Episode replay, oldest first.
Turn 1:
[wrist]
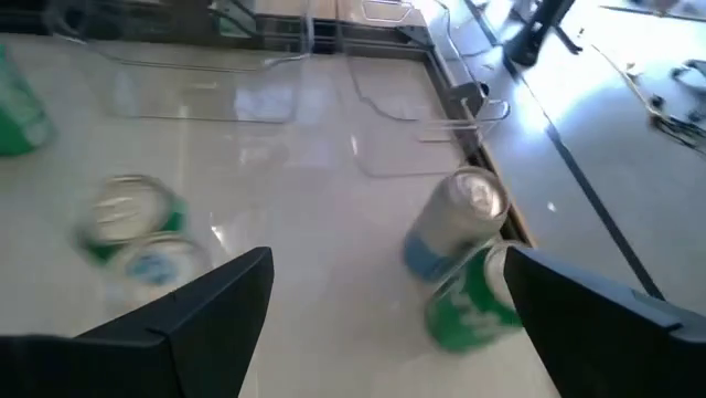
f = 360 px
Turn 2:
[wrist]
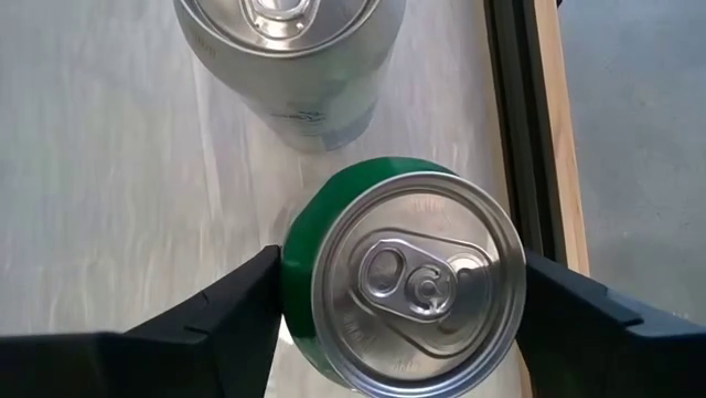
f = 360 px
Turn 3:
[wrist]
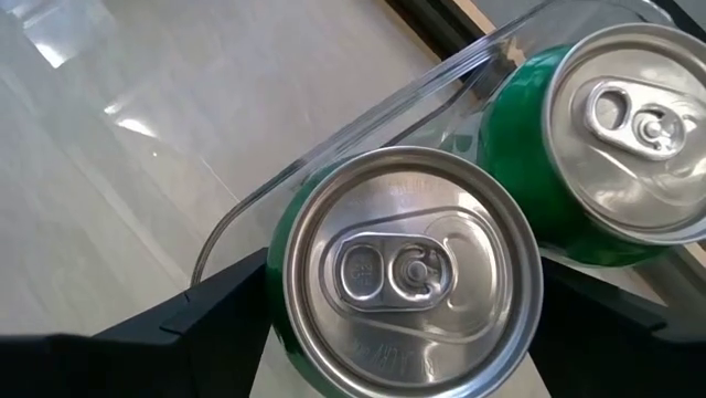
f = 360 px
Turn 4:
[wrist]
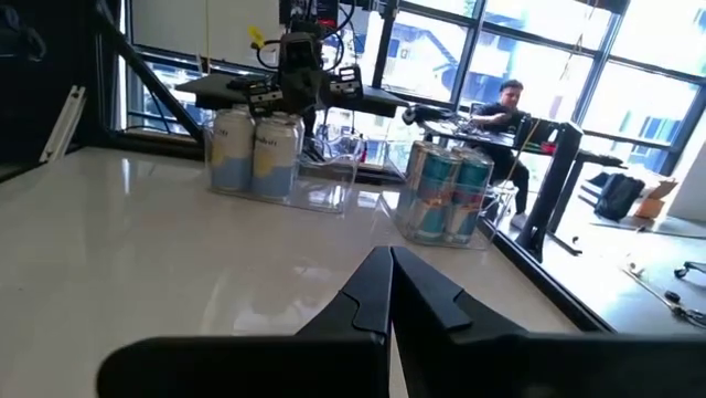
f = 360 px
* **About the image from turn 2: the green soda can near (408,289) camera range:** 8.0 centimetres
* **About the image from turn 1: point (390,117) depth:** 52.8 centimetres
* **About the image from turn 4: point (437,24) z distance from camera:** 334.5 centimetres
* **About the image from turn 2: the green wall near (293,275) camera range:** 8.7 centimetres
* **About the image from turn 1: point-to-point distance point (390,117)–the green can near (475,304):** 32.9 centimetres
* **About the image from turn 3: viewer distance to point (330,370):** 7.9 centimetres
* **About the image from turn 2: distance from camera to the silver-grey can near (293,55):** 9.4 centimetres
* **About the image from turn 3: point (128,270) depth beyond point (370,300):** 11.3 centimetres
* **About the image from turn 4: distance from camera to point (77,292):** 31.2 centimetres
